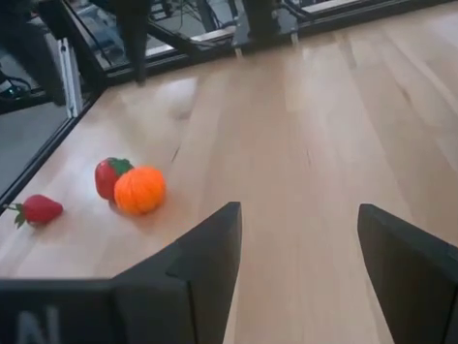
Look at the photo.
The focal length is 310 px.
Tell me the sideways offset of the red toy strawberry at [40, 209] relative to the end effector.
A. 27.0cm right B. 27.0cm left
B
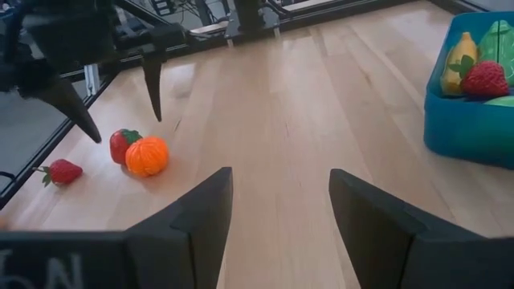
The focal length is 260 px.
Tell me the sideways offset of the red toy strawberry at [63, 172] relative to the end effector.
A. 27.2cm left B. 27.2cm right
A
